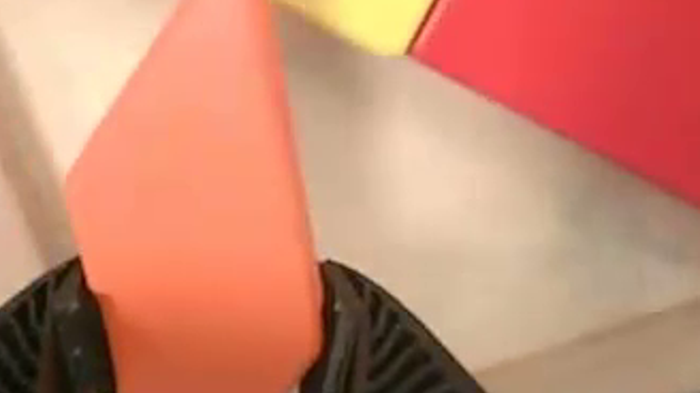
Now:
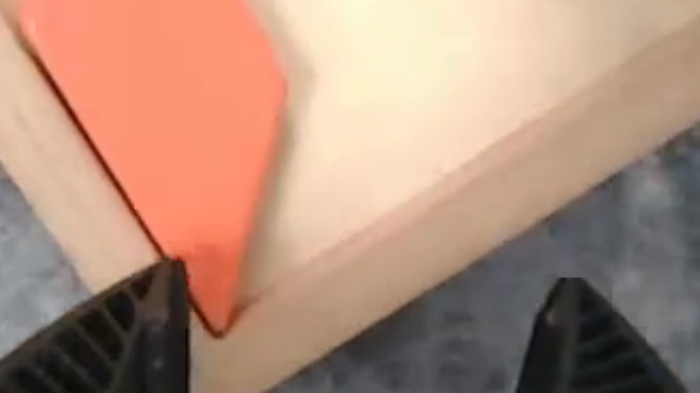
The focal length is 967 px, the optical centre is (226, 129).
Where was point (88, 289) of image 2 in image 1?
out of view
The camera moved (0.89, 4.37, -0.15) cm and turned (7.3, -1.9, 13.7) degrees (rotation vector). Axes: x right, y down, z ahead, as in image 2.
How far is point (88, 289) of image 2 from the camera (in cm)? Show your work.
Same point in image 1: out of view, so can't triangulate
Estimated depth ≈ 13.7 cm
